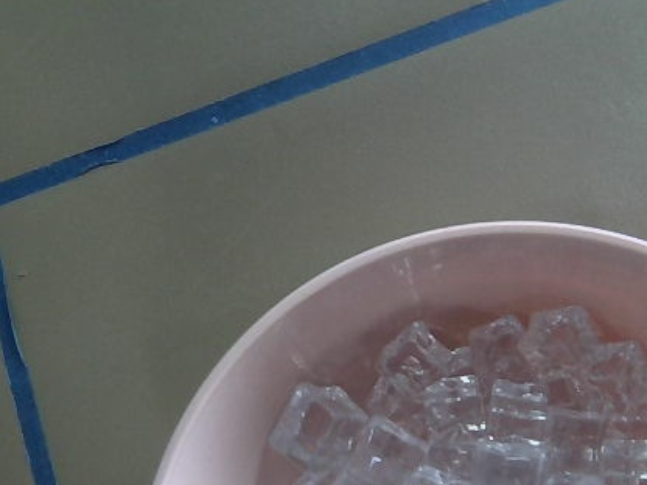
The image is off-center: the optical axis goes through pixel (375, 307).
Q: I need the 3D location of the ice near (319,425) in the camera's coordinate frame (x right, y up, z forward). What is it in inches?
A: (-0.8, -1.6, 9.7)
